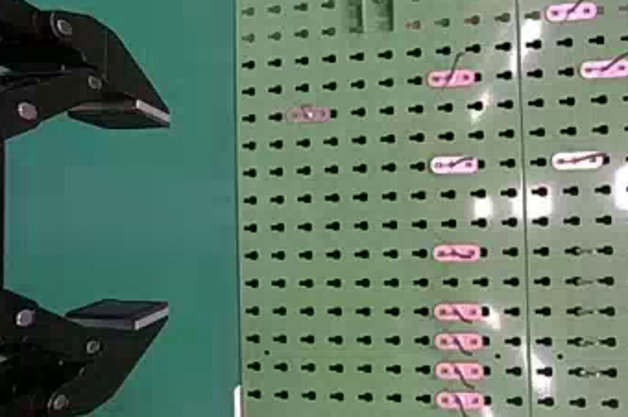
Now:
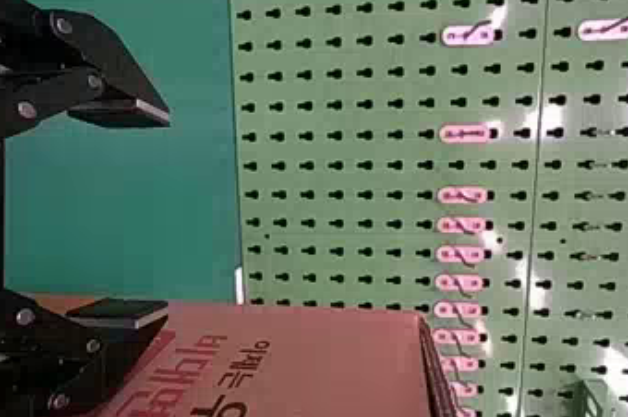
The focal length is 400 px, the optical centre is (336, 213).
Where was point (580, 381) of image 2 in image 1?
out of view
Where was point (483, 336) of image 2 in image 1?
out of view
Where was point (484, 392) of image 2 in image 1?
out of view
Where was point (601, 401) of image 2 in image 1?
out of view
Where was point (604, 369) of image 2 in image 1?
out of view
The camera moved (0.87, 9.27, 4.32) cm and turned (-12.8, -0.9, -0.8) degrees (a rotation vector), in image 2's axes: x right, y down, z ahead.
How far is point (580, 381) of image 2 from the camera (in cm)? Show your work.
Match in image 1: out of view, so can't triangulate
Depth by eye ≈ 68.1 cm
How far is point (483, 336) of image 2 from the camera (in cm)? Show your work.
Match in image 1: out of view, so can't triangulate
Depth by eye ≈ 69.9 cm
